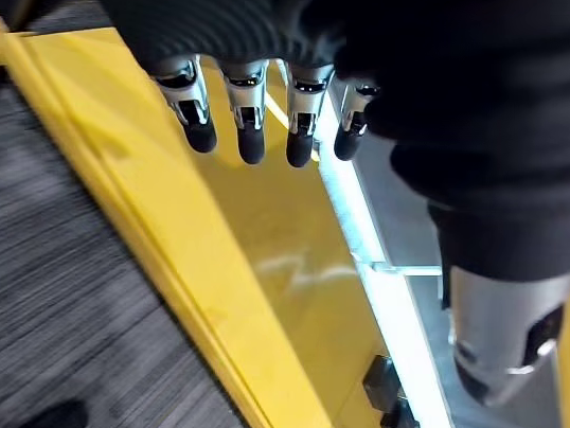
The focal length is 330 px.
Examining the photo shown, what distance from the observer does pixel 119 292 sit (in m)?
0.595

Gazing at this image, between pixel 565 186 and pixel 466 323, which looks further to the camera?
pixel 466 323

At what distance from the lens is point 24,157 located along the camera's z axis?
0.526 m

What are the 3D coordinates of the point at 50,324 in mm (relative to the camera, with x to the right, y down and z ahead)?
(-370, 175, 518)

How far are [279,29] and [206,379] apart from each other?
752mm

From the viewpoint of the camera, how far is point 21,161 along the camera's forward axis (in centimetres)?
52.2

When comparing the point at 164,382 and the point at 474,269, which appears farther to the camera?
the point at 164,382

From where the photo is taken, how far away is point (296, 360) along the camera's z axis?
63.0cm

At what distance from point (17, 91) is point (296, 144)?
54.6cm

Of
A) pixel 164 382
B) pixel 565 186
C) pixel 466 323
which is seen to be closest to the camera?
pixel 565 186

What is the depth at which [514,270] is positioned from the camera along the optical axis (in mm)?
66

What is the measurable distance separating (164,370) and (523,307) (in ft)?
2.280

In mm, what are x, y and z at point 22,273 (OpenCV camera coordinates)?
(-397, 92, 504)

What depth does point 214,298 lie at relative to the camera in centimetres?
51.5

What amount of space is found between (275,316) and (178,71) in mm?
546

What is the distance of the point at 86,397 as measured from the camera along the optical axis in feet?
1.762

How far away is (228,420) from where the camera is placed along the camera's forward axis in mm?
725

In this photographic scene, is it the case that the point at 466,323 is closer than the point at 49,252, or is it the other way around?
the point at 466,323

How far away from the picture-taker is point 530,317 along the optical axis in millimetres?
72

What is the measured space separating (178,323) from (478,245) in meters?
0.688

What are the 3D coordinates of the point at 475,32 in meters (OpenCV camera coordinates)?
(0.026, -0.025, 0.048)

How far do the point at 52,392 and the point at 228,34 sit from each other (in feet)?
2.094

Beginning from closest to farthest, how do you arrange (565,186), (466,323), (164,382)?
(565,186)
(466,323)
(164,382)
